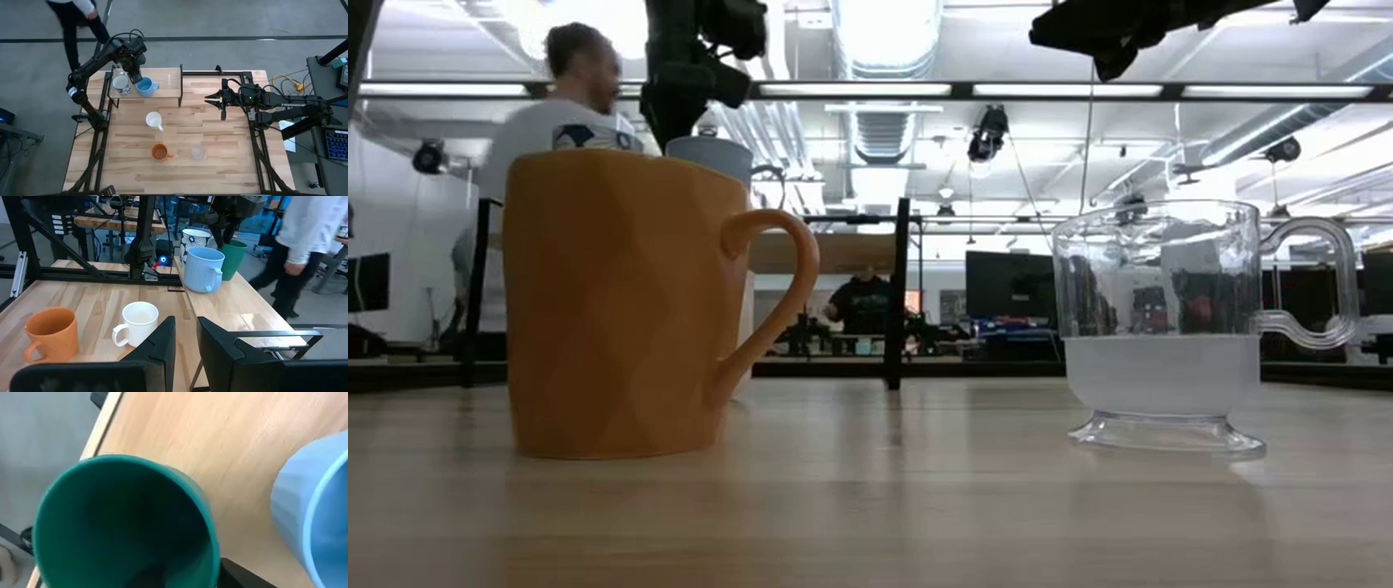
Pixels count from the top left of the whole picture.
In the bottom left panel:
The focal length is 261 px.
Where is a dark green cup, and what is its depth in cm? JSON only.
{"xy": [126, 537], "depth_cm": 16.2}
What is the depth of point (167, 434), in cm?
18.5
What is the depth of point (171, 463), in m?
0.19
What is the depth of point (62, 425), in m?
1.20
